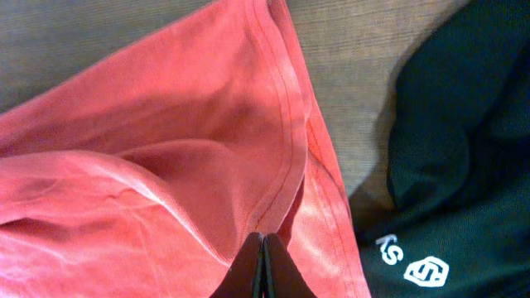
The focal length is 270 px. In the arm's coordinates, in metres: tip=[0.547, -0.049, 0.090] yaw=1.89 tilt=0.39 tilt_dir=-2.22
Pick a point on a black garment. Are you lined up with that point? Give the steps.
Black garment: pixel (459, 145)
Spot straight below the gripper: (290, 191)
Error right in the picture ≈ 0.092 m
Error up in the picture ≈ 0.032 m
Picture right, in the arm's axes = (cos(yaw), sin(yaw)) = (cos(1.89), sin(1.89)) = (-0.314, 0.949)
Picture up, in the arm's axes = (-sin(yaw), cos(yaw)) = (-0.949, -0.314)
Move = error right · picture right + error up · picture up = 0.092 · (-0.314, 0.949) + 0.032 · (-0.949, -0.314) = (-0.059, 0.077) m
Goal = tip + move = (0.547, -0.049) + (-0.059, 0.077) = (0.488, 0.028) m
Length of the move = √((-0.059)² + 0.077²) = 0.097 m
Lined up (within 0.02 m)? 0.097 ≥ 0.02, so no
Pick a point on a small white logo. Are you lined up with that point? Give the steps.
Small white logo: pixel (427, 271)
Spot straight below the gripper: (290, 191)
Error right in the picture ≈ 0.080 m
Error up in the picture ≈ -0.041 m
Picture right, in the arm's axes = (cos(yaw), sin(yaw)) = (cos(1.89), sin(1.89)) = (-0.314, 0.949)
Picture up, in the arm's axes = (-sin(yaw), cos(yaw)) = (-0.949, -0.314)
Move = error right · picture right + error up · picture up = 0.080 · (-0.314, 0.949) + (-0.041) · (-0.949, -0.314) = (0.014, 0.089) m
Goal = tip + move = (0.547, -0.049) + (0.014, 0.089) = (0.561, 0.040) m
Length of the move = √(0.014² + 0.089²) = 0.090 m
Lined up (within 0.02 m)? 0.090 ≥ 0.02, so no
